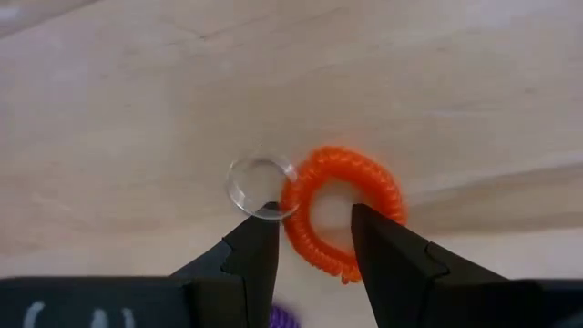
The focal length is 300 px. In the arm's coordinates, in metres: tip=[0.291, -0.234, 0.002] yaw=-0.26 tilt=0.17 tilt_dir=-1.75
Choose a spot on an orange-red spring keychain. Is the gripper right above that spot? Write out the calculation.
Orange-red spring keychain: pixel (332, 163)
Spot straight below the gripper: (320, 214)
Error right in the picture ≈ 0.003 m
Error up in the picture ≈ 0.024 m
Picture right, in the arm's axes = (cos(yaw), sin(yaw)) = (cos(-0.26), sin(-0.26)) = (0.966, -0.257)
Picture up, in the arm's axes = (-sin(yaw), cos(yaw)) = (0.257, 0.966)
Move = error right · picture right + error up · picture up = 0.003 · (0.966, -0.257) + 0.024 · (0.257, 0.966) = (0.009, 0.022) m
Target = tip + move = (0.291, -0.234) + (0.009, 0.022) = (0.300, -0.212) m
Distance to move = √(0.009² + 0.022²) = 0.024 m
Lined up (within 0.02 m)? 0.024 ≥ 0.02, so no
